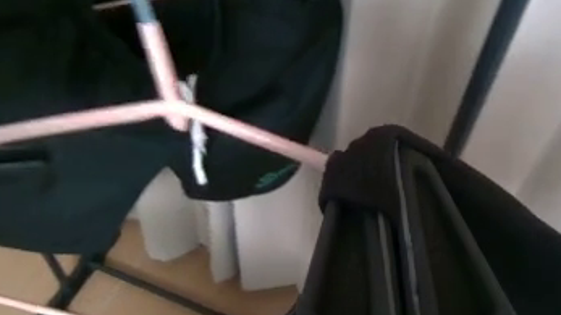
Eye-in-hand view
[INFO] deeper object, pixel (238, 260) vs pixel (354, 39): Pixel (238, 260)
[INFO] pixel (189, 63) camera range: 24.2 in
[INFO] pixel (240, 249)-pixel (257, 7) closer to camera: Pixel (257, 7)
